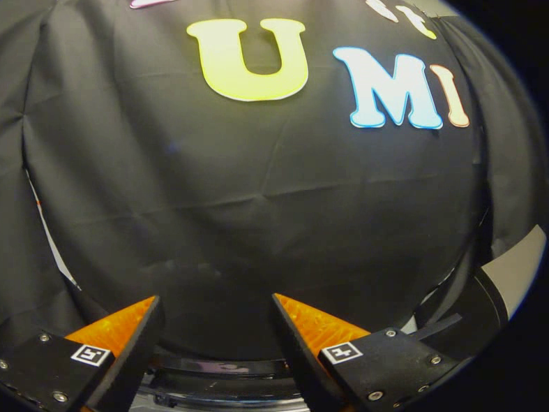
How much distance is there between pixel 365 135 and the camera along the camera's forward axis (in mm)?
591

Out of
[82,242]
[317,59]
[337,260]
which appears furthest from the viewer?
[337,260]

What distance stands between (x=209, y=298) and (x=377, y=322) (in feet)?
2.645

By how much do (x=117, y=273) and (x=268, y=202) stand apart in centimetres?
46.0

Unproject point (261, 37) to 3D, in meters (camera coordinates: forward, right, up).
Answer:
(0.455, 0.002, 0.519)

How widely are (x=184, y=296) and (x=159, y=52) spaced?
30.62 inches

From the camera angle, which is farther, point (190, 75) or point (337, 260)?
point (337, 260)

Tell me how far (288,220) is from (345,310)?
53.2 centimetres

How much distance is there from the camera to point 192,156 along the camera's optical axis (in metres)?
0.493

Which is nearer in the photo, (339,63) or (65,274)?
(65,274)

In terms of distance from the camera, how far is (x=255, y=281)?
0.655 m

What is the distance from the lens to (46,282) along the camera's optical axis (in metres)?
0.307

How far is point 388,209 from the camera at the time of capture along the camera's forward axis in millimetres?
669

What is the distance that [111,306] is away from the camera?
491mm

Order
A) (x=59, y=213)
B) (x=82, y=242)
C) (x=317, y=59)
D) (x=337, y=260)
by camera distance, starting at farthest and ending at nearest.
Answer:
1. (x=337, y=260)
2. (x=317, y=59)
3. (x=82, y=242)
4. (x=59, y=213)

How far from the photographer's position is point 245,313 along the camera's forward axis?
68.1cm

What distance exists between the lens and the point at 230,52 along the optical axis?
1.475 feet

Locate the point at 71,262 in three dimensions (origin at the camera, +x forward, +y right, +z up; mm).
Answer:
(402, -515, -177)

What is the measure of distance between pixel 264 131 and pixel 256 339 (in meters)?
0.825

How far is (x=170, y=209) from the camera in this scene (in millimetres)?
507

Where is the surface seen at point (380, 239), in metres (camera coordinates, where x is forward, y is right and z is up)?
(0.700, 0.360, -0.123)

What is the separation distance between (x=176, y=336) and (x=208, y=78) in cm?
91.5

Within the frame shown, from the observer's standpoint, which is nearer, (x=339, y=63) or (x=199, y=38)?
(x=199, y=38)
